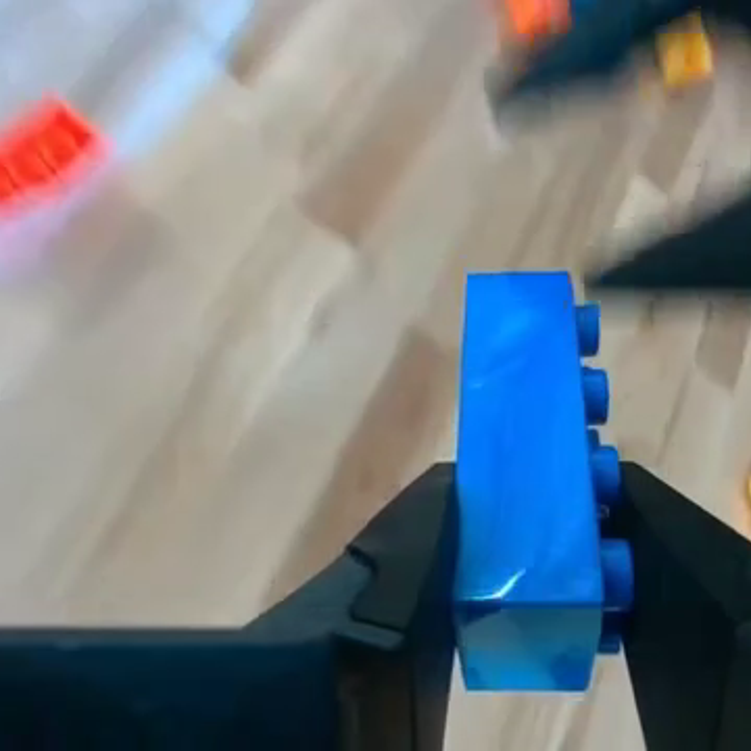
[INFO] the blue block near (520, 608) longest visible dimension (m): 0.070
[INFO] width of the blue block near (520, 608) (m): 0.019
